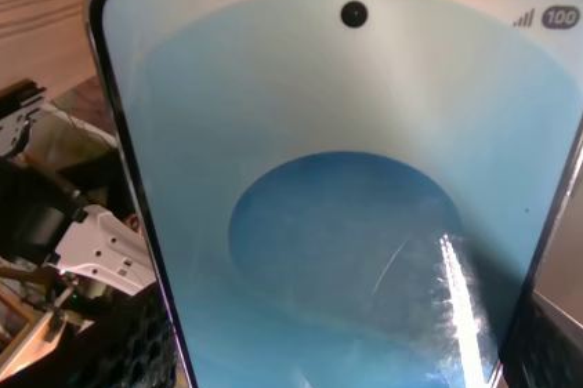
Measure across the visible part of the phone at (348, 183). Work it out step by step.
Actual span ≈ 7.3 cm
Opposite edges: (129, 177), (568, 189)
Apparent span = √((568 − 129)² + (189 − 177)²) = 439 px
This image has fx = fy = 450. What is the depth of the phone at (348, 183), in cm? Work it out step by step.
Depth = focal length × actual span ÷ apparent span = 450 × 7.3 ÷ 439 = 7.5 cm
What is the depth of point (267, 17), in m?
0.062
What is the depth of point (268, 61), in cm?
6.5
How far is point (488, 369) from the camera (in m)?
0.096
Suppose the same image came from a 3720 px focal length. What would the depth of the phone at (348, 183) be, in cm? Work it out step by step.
Depth = focal length × actual span ÷ apparent span = 3720 × 7.3 ÷ 439 = 61.9 cm
